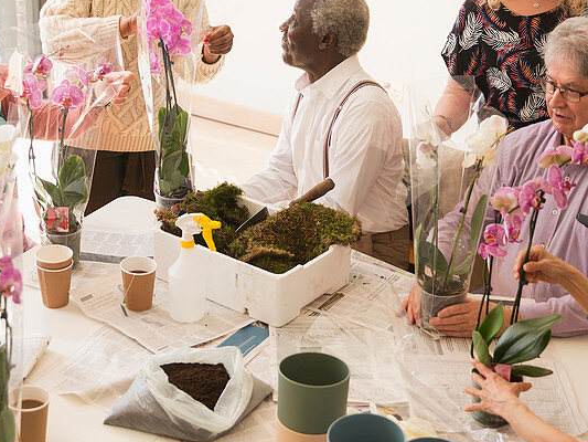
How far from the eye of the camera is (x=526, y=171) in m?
2.70

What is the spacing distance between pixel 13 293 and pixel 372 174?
1.44 m

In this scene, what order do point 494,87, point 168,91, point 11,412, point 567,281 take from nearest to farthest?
point 11,412, point 567,281, point 168,91, point 494,87

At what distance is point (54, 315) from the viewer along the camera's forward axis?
90.2 inches

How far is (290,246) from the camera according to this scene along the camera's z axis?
2.39 metres

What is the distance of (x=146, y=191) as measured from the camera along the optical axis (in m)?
3.35

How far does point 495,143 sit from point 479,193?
14cm

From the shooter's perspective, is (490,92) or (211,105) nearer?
(490,92)

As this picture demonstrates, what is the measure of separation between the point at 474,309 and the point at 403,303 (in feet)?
0.63

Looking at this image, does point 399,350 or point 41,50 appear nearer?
point 399,350

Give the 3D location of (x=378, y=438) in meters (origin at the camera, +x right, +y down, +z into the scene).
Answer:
(0.15, 0.38, 1.72)

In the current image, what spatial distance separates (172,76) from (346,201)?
2.02 feet

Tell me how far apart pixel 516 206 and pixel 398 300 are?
499mm

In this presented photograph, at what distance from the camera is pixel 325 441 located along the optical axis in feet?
5.76

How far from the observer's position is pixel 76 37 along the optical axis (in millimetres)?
3019

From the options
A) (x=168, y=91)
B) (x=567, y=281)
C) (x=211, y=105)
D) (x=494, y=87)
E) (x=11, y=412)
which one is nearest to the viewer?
(x=11, y=412)

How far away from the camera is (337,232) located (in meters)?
2.40

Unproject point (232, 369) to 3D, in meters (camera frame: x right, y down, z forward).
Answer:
(-0.13, 0.31, 2.01)

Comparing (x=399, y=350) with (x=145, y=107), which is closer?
(x=399, y=350)

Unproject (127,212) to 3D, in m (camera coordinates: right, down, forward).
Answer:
(-0.50, -0.02, 2.89)

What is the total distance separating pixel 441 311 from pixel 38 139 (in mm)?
1145

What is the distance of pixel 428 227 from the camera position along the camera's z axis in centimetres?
226

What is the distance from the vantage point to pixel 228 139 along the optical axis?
5.67 metres
